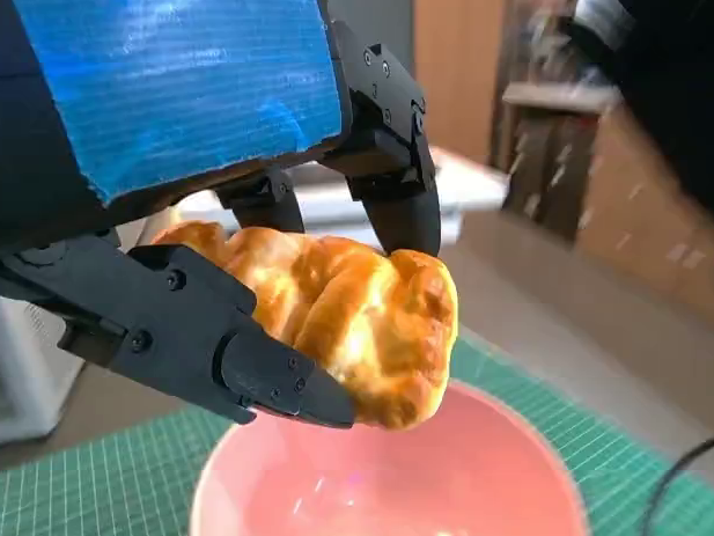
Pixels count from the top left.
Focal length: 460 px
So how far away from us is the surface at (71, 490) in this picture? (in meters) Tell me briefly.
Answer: The surface at (71, 490) sits 0.343 meters from the camera.
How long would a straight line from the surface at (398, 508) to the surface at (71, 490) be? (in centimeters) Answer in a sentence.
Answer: The segment joining the surface at (398, 508) and the surface at (71, 490) has a length of 25.4 centimeters.
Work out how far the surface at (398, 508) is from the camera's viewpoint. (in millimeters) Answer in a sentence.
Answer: The camera sees the surface at (398, 508) at a depth of 285 millimeters.
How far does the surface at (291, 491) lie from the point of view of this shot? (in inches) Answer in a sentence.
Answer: The camera is separated from the surface at (291, 491) by 10.8 inches.
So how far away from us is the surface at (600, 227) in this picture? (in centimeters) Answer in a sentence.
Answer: From where the picture was taken, the surface at (600, 227) is about 218.8 centimeters away.
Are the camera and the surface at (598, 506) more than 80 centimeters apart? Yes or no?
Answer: No.
